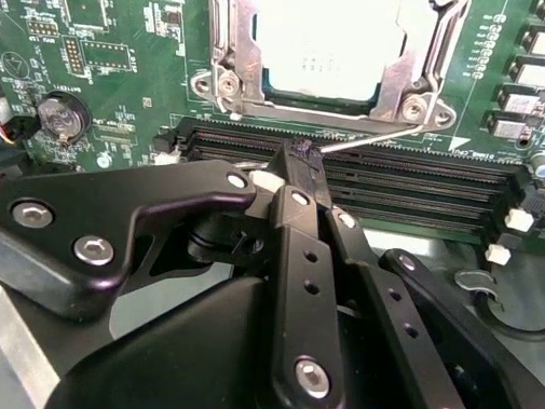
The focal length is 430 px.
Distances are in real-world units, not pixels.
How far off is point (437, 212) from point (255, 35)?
10.9 centimetres

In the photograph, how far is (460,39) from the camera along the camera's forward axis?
5.56 inches

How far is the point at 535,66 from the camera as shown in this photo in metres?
0.137

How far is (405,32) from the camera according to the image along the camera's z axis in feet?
0.449

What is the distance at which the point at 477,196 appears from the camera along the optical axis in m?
0.179

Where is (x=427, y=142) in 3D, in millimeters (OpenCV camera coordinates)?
(61, -24, 170)

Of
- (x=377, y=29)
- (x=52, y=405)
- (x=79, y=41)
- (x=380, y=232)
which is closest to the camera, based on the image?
(x=52, y=405)

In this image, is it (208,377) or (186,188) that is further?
(186,188)

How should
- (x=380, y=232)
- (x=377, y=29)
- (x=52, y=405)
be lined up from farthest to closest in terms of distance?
(x=380, y=232) > (x=377, y=29) > (x=52, y=405)

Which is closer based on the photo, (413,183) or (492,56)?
(492,56)

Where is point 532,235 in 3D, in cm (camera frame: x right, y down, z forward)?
(11.6, 1.4, 19.1)

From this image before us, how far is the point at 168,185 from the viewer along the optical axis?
98 millimetres

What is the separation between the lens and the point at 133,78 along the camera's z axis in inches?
6.85

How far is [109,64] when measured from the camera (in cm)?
17.1

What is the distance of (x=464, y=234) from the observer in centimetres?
19.4

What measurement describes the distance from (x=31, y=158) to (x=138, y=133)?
68mm

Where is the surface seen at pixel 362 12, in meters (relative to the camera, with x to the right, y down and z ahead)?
(0.028, -0.061, 0.134)

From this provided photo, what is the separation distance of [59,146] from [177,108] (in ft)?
0.232

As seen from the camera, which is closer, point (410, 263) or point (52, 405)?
point (52, 405)

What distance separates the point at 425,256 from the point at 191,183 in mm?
138

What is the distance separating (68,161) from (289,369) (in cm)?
18.8

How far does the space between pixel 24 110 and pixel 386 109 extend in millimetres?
163

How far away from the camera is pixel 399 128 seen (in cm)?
16.3
